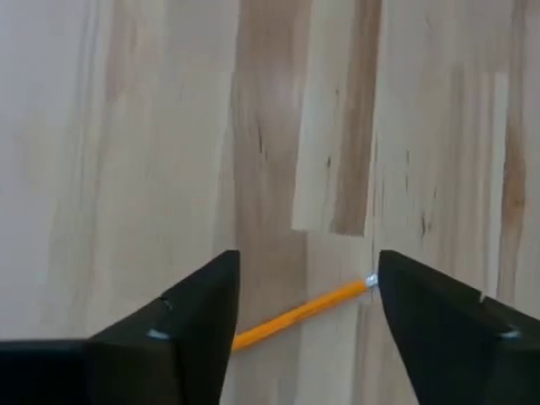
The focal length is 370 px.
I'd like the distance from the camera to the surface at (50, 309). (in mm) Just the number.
199
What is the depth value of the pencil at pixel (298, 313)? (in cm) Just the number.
20.8
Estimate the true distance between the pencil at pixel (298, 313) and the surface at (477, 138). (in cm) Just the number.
15.6
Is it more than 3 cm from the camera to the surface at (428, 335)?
yes
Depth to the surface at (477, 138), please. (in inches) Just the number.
8.9
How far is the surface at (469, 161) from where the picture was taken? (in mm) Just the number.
224
